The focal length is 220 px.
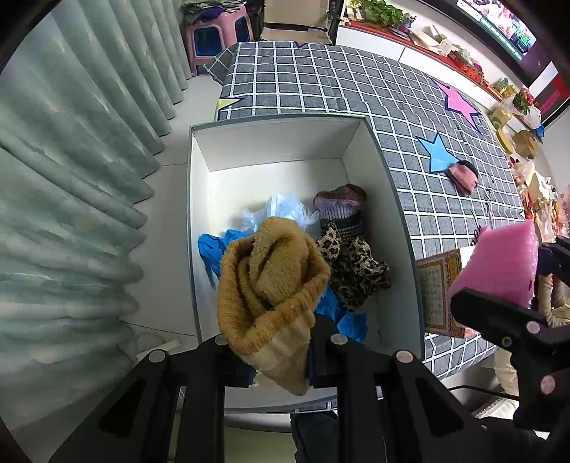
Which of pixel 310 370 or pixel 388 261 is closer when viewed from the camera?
pixel 310 370

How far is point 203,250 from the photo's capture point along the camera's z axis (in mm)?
201

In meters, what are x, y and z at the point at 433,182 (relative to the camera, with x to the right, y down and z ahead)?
(0.279, -0.110, 0.315)

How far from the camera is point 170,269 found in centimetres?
79.7

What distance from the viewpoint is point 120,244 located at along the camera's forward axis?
69.8 cm

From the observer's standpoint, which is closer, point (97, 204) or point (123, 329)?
point (97, 204)

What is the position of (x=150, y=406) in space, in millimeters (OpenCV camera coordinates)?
(-37, 46, 41)

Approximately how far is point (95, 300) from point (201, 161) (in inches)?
26.38

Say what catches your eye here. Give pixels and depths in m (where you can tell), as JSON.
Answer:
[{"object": "mustard knit sock", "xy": [271, 281], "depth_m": 0.073}, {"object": "white box", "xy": [200, 199]}]

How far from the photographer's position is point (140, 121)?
66.5cm

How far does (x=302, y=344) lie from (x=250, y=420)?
84.5 centimetres

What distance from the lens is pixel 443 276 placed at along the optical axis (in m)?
0.152

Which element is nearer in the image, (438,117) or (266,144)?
(266,144)

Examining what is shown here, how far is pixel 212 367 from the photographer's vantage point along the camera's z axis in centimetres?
6.2

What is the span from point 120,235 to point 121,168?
0.818ft

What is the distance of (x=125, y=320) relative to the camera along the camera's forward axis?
0.736 metres

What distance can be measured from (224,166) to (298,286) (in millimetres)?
258

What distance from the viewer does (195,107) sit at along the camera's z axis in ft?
3.222
